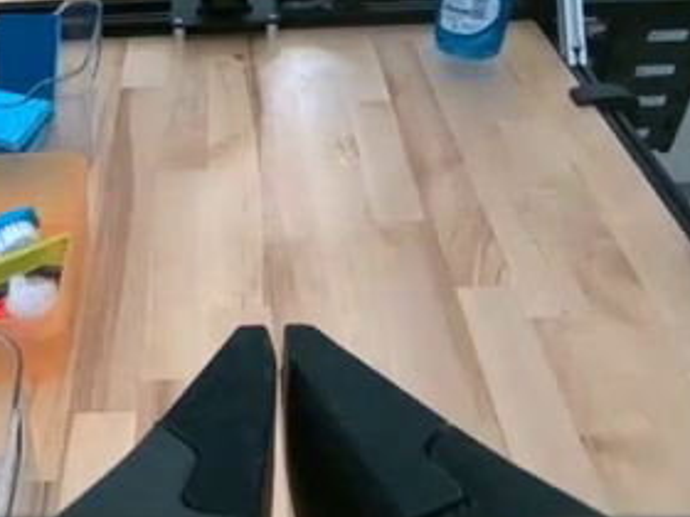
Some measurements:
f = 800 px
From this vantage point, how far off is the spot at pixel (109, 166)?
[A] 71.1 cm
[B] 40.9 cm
[A] 71.1 cm
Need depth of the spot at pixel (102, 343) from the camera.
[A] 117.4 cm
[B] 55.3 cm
[B] 55.3 cm
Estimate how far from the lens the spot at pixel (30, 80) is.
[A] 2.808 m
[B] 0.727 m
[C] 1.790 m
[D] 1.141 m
[B] 0.727 m
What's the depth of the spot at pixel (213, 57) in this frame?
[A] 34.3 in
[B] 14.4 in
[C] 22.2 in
[A] 34.3 in
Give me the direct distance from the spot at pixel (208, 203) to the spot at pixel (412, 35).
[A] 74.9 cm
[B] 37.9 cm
[B] 37.9 cm
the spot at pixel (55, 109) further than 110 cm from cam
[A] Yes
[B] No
[B] No
